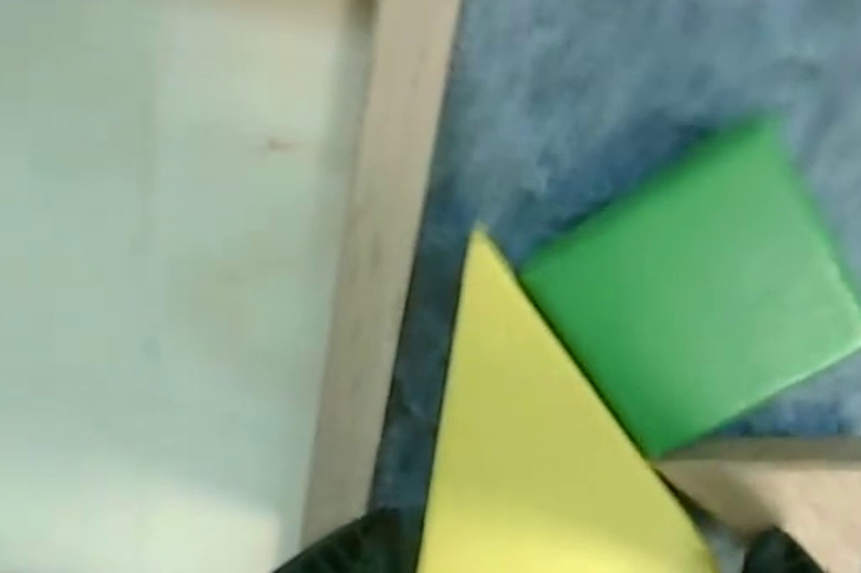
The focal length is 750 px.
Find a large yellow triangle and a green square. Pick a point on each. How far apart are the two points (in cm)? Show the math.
Large yellow triangle: at (557, 552), depth ≈ 11.5 cm
Green square: at (702, 294), depth ≈ 9.8 cm
Difference in the image plane ≈ 4.1 cm
Depth difference = 11.5 - 9.8 = 1.7 cm
Total distance = √(difference in the image plane² + depth difference²) = √(4.1² + 1.7²) = 4.4 cm
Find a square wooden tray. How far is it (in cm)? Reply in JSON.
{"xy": [158, 190], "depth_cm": 10.3}
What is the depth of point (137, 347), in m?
0.113
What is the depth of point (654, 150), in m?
0.100
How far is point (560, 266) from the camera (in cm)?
9.8
